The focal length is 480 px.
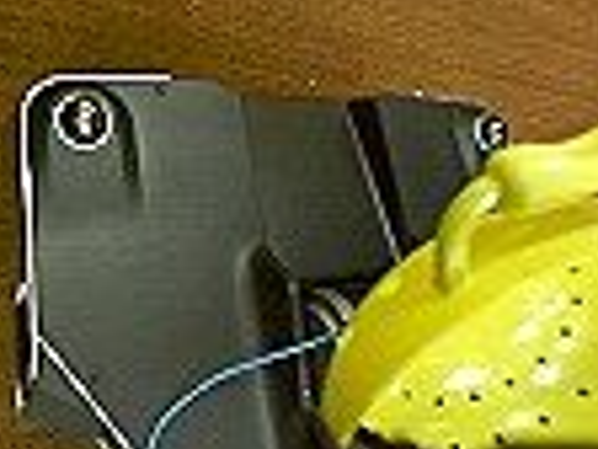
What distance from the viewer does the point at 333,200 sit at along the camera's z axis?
609 millimetres

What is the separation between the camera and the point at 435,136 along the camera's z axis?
681mm

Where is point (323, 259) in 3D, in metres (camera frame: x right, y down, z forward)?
(0.026, 0.040, 0.567)

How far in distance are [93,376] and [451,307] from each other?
1.140 feet

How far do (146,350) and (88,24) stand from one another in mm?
428

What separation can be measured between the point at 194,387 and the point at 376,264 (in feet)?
0.90

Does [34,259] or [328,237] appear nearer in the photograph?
[34,259]

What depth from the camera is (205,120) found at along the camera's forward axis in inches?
20.13

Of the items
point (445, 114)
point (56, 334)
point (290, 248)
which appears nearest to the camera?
point (56, 334)

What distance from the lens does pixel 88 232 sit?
16.73 inches

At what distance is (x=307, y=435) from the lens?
0.384ft

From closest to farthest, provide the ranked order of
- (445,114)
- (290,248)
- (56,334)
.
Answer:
(56,334) < (290,248) < (445,114)

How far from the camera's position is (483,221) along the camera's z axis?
15.2 centimetres

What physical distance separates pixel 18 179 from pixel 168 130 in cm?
15.1

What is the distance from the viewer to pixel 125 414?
0.39m

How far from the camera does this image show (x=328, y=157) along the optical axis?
63.3 centimetres

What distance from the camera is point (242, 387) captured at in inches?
17.32

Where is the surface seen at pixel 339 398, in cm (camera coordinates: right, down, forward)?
(1.2, 5.6, 15.8)

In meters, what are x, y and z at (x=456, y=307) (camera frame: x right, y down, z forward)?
(0.043, 0.023, 0.142)

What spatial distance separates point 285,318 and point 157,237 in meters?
0.14

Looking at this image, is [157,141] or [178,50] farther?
[178,50]

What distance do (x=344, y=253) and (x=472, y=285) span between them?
1.453 ft

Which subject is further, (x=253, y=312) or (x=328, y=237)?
(x=328, y=237)
